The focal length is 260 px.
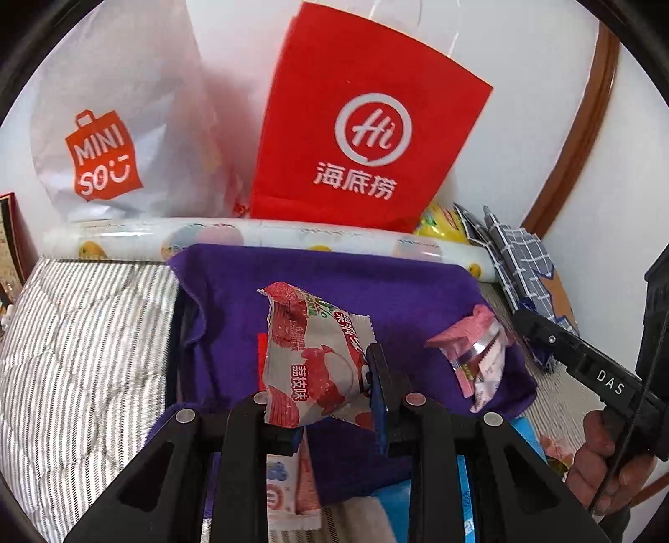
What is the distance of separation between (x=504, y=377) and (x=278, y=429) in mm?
269

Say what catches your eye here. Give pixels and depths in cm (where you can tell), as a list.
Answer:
- striped bedding [75, 334]
- lychee-flavour snack packet [312, 355]: 9.2 cm
- pink wrapped snack [473, 351]: 21.2 cm
- purple cloth [376, 284]: 28.9 cm

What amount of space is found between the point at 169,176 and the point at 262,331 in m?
0.171

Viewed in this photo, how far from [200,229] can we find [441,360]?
26.9 centimetres

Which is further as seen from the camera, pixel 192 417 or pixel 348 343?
pixel 348 343

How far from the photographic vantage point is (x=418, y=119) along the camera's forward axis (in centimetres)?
23.1

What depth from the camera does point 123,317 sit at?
0.168 meters

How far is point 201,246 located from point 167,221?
0.051 meters

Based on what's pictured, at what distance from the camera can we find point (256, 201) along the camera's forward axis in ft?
0.896

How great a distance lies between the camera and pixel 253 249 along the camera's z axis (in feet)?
0.747

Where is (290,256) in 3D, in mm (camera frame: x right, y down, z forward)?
(-47, -27, 243)

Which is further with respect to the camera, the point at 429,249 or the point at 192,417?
the point at 429,249

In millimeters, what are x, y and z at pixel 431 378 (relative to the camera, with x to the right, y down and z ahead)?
(88, 90, 225)

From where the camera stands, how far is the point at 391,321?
26.1cm

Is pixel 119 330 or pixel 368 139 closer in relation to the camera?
pixel 119 330

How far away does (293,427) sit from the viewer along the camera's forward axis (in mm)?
72

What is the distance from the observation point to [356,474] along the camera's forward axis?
14.3 cm

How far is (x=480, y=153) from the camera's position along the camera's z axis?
41.1cm
